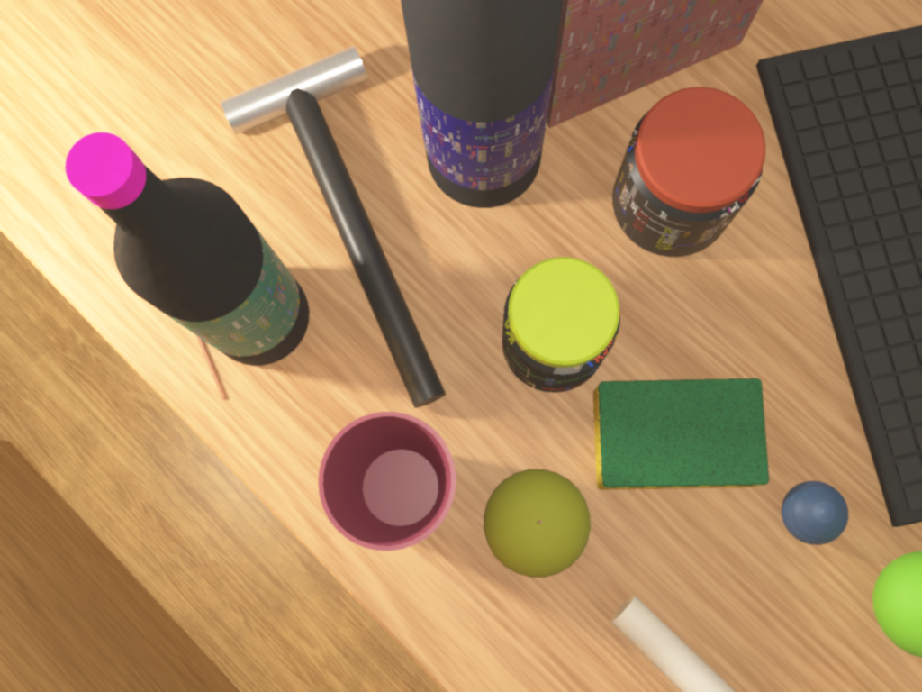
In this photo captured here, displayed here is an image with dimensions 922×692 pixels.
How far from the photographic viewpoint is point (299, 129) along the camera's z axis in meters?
0.723

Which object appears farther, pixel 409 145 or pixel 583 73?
pixel 409 145

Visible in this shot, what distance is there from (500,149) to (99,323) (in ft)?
1.088

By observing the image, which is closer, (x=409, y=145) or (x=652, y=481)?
(x=652, y=481)

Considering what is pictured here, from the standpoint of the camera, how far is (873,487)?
26.86 inches

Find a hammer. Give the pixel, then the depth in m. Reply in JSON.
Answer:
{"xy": [343, 202], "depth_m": 0.708}

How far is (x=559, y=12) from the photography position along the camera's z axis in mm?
508

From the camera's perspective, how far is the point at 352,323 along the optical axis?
0.716 meters

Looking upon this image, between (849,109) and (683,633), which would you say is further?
(849,109)

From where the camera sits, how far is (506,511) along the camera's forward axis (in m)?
0.626

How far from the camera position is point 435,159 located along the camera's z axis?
67.8 centimetres

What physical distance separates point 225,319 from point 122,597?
0.846 meters

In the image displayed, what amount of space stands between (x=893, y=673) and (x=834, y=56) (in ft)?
1.469

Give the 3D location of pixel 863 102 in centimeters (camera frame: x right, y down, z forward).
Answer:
(30.2, -18.3, 72.3)

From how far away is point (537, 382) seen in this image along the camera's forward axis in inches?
26.16

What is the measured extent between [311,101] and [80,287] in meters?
0.224

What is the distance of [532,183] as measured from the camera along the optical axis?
733 millimetres

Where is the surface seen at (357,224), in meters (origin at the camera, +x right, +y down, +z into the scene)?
(-0.075, -0.089, 0.704)
